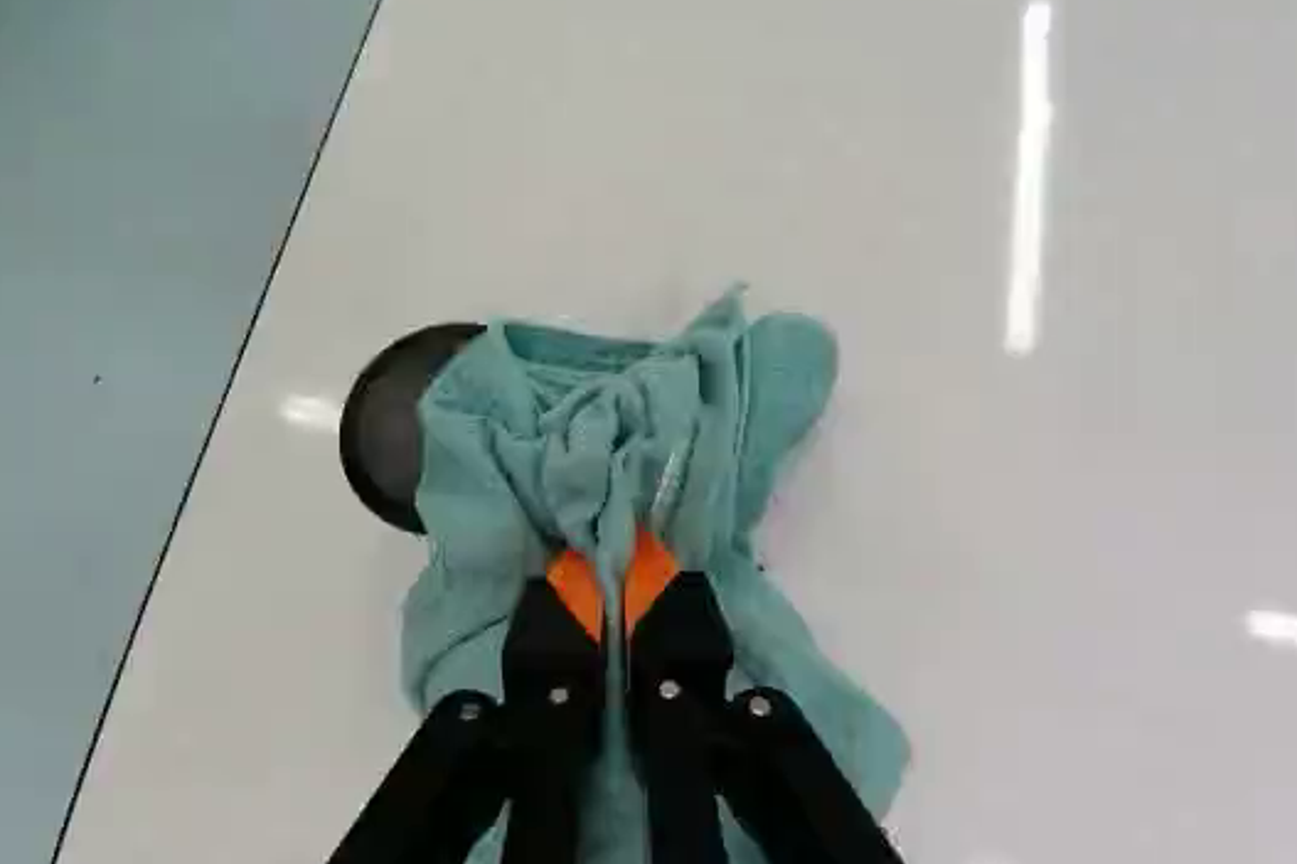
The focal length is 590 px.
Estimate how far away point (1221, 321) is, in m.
0.237
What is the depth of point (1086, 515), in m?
0.217
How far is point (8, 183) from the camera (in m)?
1.225
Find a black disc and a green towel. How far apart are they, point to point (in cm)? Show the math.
Black disc: at (380, 432), depth ≈ 23.5 cm
Green towel: at (554, 432), depth ≈ 17.6 cm
Offset in the image plane ≈ 7.5 cm
Depth offset = 23.5 - 17.6 = 5.9 cm
Distance = sqrt(offset in the image plane^2 + depth offset^2) = sqrt(7.5^2 + 5.9^2) = 9.5 cm
